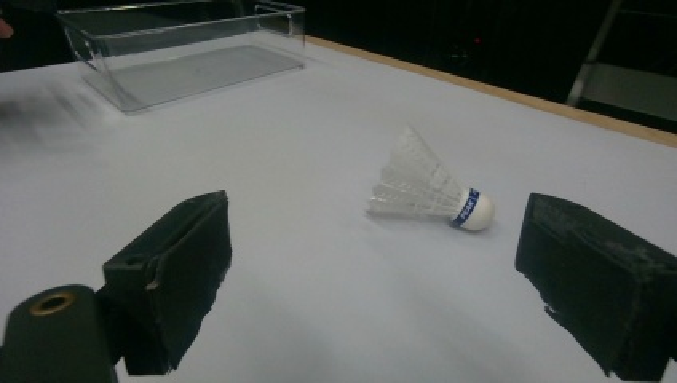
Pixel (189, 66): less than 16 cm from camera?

nope

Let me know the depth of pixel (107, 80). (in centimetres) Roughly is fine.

34

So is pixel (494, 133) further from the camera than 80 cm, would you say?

nope

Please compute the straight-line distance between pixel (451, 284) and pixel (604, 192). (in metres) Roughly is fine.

0.17

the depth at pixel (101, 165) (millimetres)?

287

